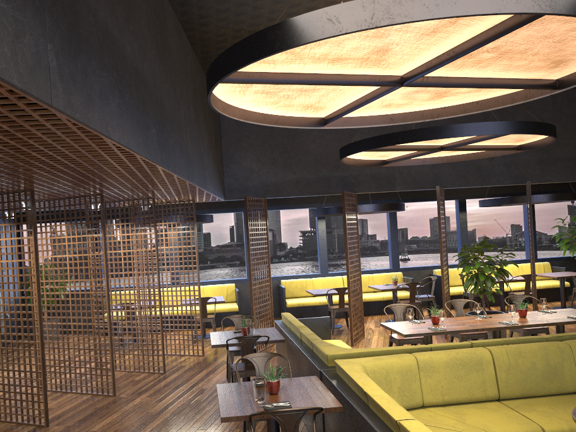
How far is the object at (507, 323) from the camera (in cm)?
688.8
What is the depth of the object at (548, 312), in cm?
753.7
